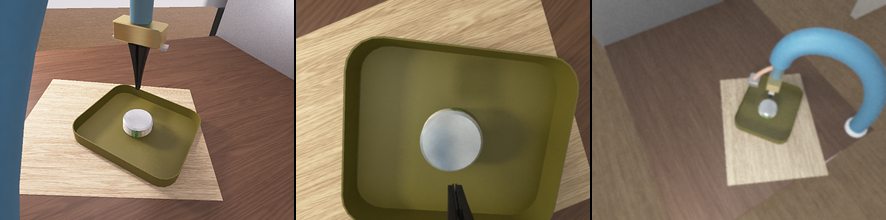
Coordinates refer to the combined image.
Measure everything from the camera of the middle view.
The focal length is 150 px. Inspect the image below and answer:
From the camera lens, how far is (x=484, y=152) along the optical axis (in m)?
0.242

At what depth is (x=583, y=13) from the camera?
0.739ft

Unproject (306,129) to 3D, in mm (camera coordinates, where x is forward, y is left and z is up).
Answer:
(228, 204, -29)

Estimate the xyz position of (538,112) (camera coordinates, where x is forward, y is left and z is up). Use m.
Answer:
(0.237, -0.148, -0.004)

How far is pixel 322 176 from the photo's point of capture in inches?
9.37

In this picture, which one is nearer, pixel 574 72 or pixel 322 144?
pixel 574 72

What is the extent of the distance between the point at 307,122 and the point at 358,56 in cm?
13.1

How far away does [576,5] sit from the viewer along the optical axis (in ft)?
0.733

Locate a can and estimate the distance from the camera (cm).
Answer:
(451, 140), 20.0 cm

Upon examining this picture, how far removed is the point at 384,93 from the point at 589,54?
12.43 inches

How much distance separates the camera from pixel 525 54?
0.629ft

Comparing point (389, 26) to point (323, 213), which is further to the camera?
point (323, 213)

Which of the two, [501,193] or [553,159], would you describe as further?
[501,193]

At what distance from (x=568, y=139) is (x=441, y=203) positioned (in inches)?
8.35

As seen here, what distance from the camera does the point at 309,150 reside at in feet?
0.762

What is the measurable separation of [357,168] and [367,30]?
0.205m

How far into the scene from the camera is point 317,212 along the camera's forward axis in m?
0.245

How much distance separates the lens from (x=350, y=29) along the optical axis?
213 mm

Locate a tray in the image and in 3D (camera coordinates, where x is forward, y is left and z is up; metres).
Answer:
[472, 83], at (0.227, -0.043, 0.039)
